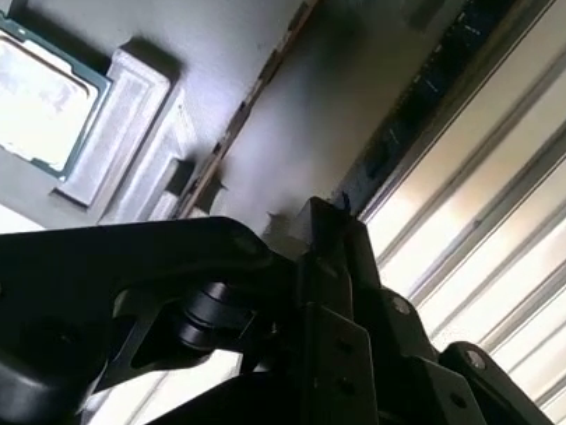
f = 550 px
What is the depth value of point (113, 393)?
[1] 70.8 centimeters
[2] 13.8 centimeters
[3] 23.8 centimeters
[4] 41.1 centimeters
3
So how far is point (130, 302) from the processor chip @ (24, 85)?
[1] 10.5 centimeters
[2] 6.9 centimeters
1
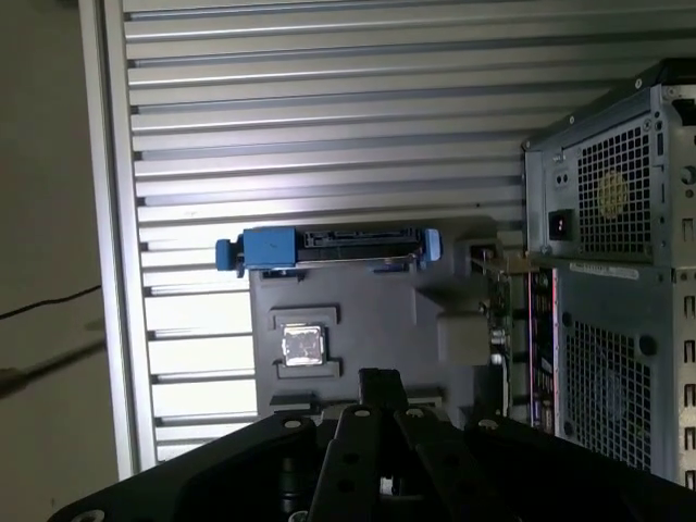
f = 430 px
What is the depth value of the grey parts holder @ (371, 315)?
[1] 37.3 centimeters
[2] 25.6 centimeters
1
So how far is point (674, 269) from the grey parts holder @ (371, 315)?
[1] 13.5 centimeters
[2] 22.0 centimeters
2
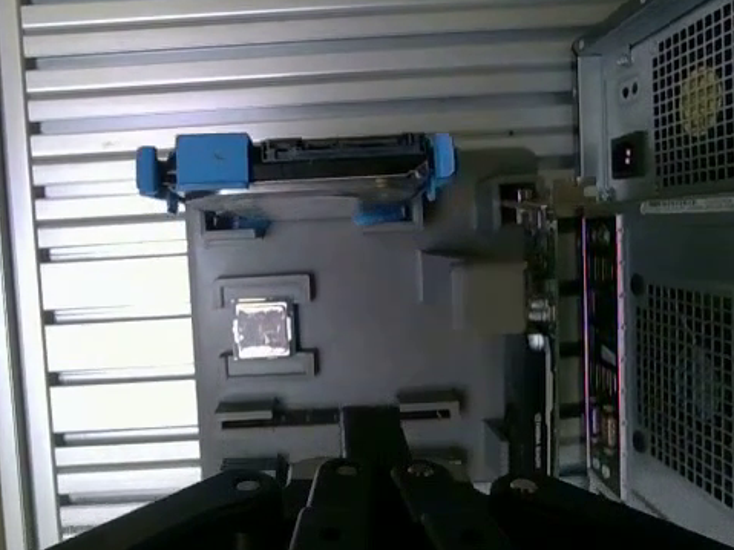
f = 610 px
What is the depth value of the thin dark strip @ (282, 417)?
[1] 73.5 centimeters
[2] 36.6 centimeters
2
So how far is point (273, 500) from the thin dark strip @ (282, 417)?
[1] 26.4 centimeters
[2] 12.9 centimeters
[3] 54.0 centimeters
1
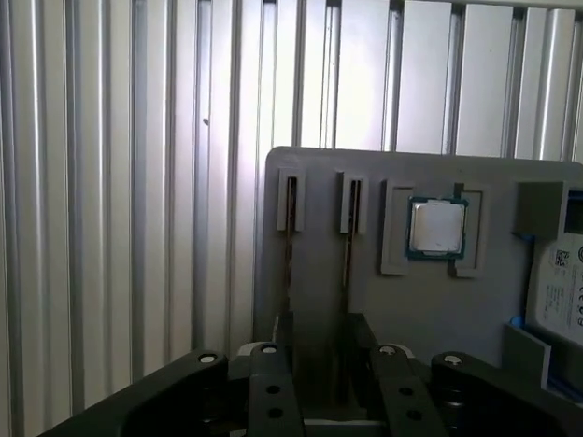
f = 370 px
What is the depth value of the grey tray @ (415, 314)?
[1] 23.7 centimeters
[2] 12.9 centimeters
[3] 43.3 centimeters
1
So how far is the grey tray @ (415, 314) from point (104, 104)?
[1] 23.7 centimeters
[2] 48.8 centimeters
1
